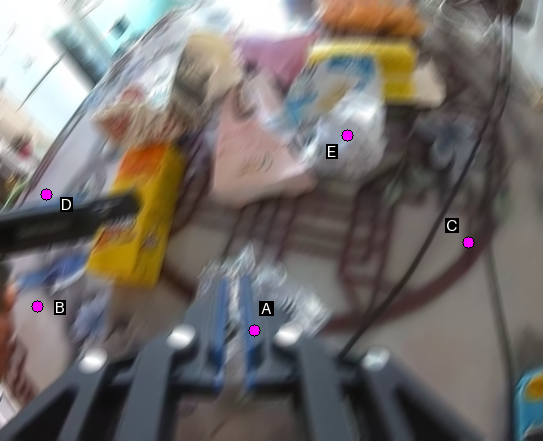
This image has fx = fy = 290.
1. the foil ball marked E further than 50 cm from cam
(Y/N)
N
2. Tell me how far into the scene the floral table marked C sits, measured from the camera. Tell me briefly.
Maybe 18.7 cm.
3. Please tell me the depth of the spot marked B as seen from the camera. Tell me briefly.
Estimated at 24.6 cm.
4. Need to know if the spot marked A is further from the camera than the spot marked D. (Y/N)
N
